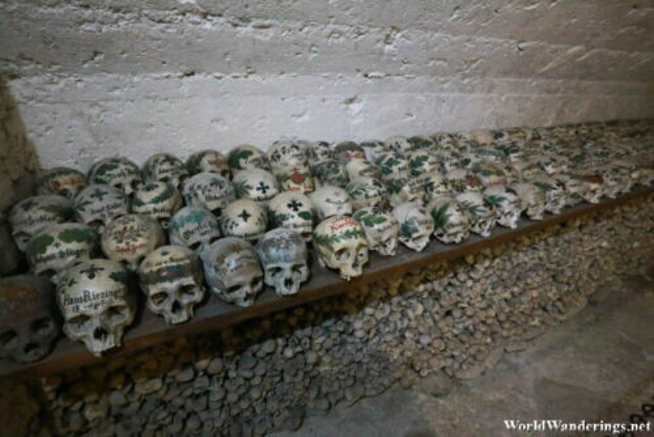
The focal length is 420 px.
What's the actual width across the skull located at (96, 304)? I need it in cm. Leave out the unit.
13.1
